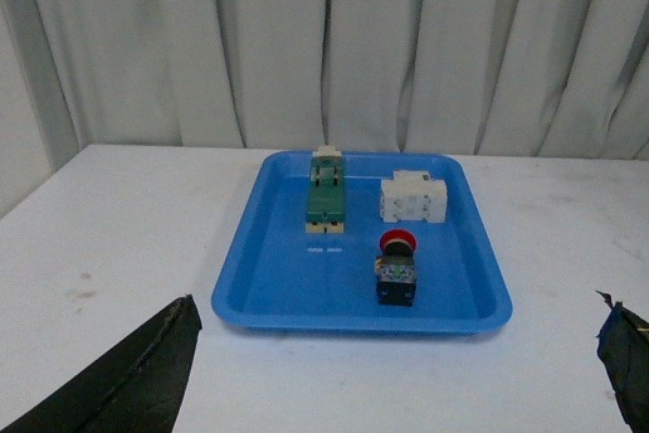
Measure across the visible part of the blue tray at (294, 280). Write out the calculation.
True size ~ 25.8 cm
Edge pixels: (234, 240), (489, 245)
Size in the image = sqrt((489 - 234)**2 + (245 - 240)**2) = 255 px
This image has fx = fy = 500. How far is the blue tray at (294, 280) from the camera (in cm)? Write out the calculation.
Distance from the camera = focal length * true size / size in the image = 500 * 25.8 / 255 = 50.6 cm
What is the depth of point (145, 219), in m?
0.595
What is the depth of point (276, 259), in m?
0.533
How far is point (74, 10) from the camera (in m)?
0.640
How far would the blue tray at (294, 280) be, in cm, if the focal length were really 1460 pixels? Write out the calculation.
Distance from the camera = focal length * true size / size in the image = 1460 * 25.8 / 255 = 147.7 cm
